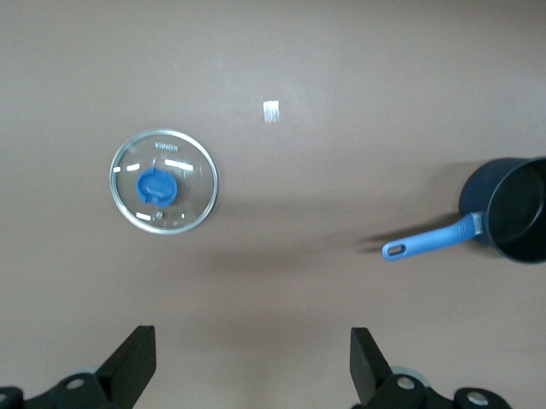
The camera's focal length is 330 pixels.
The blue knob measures 6.4 cm across.
